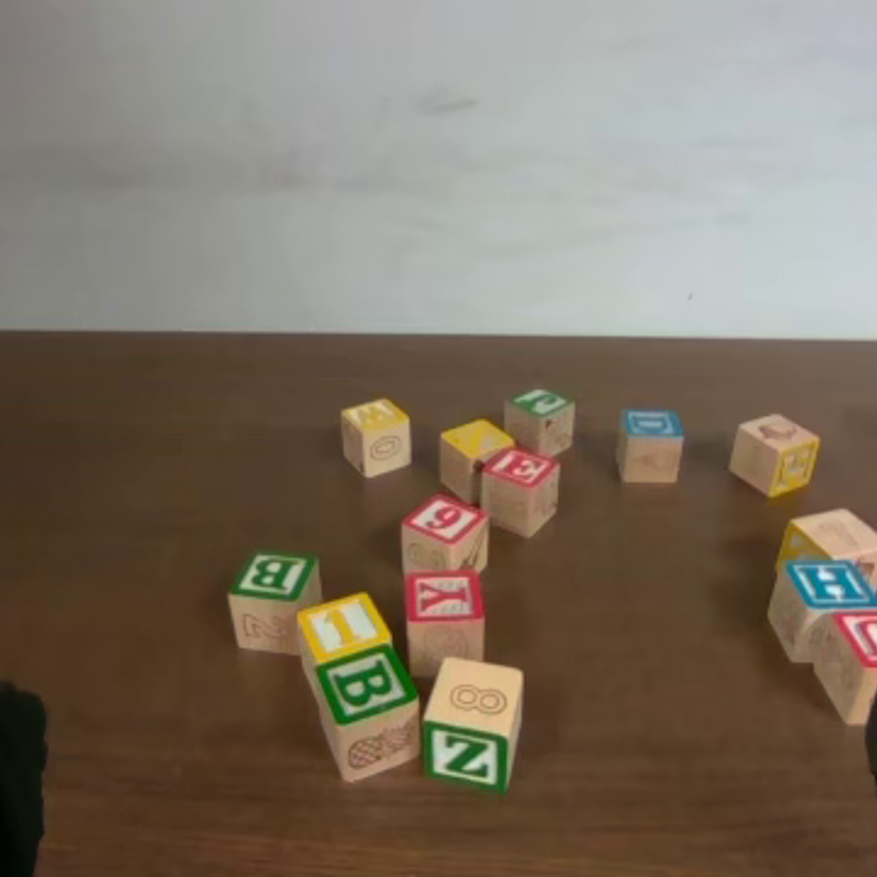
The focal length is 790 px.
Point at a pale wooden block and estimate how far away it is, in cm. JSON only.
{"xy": [476, 695], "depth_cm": 27.4}
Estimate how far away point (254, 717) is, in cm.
30.5
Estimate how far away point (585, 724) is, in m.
0.300
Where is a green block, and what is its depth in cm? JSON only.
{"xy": [466, 753], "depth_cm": 26.8}
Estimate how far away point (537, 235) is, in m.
0.582
